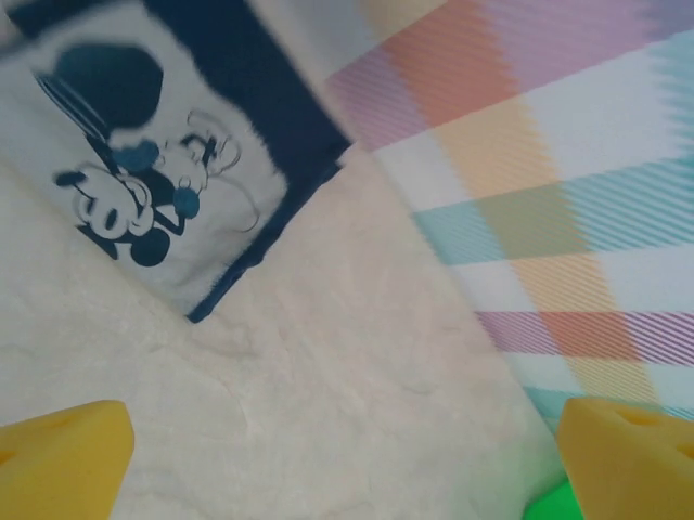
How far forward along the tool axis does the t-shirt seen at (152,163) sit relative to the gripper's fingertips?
Approximately 20.7 centimetres.
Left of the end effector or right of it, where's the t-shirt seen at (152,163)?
Left, judging by the image.
